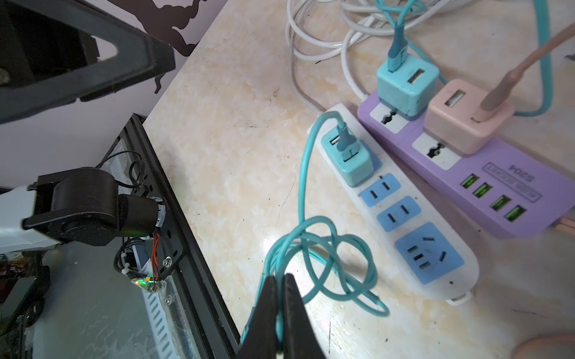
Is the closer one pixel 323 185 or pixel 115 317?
pixel 323 185

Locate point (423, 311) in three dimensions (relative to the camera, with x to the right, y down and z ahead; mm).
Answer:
(125, 114, 173)

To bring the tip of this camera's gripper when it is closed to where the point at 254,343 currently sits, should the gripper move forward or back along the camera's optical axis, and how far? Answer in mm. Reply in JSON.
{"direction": "back", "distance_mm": 36}

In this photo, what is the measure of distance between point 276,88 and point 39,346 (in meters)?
0.731

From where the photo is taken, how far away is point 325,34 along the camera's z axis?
0.984 ft

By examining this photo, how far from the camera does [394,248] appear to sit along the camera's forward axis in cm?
17.1

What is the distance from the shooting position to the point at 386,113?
20.0cm

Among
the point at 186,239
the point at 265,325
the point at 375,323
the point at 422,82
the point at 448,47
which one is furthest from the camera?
the point at 186,239

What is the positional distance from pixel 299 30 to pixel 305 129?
14.2cm

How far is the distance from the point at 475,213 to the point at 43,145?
779mm

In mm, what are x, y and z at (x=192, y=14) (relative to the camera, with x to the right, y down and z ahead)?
(-213, -358, 493)

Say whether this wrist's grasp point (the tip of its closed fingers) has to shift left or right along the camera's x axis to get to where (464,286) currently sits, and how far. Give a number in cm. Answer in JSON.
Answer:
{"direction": "right", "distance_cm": 13.6}

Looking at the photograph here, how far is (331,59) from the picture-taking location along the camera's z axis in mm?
284

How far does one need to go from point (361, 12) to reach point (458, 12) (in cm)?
10.2

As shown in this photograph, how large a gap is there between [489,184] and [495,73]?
116 millimetres

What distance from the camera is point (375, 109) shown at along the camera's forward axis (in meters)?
0.206

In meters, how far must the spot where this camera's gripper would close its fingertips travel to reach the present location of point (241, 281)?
0.195

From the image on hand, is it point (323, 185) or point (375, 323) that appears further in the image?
point (323, 185)

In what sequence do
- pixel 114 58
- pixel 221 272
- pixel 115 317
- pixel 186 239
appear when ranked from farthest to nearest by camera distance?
pixel 115 317 → pixel 186 239 → pixel 221 272 → pixel 114 58

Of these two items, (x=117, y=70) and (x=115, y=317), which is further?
(x=115, y=317)

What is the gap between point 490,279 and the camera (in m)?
0.160

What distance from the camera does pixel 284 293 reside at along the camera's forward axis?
0.080 m

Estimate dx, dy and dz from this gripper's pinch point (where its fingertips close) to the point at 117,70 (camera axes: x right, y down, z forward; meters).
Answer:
(-0.086, -0.101, 0.014)

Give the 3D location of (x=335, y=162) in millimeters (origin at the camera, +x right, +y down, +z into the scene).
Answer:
(46, -6, 167)

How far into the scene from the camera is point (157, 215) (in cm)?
33.4

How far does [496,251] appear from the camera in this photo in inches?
6.39

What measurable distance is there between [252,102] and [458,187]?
282 millimetres
